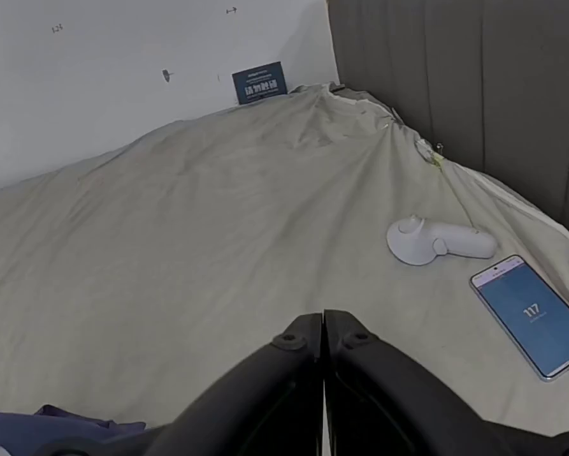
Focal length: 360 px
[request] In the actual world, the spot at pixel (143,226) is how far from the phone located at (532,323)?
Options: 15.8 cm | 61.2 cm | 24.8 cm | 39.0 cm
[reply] 61.2 cm
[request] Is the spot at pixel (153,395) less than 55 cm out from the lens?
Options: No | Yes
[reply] Yes
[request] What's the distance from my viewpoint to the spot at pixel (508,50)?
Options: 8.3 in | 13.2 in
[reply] 13.2 in
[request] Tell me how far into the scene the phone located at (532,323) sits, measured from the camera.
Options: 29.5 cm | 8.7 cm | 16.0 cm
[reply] 29.5 cm
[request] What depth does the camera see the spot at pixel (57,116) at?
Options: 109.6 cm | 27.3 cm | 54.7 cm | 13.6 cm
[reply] 109.6 cm
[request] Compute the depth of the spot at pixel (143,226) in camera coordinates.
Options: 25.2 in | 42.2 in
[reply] 25.2 in
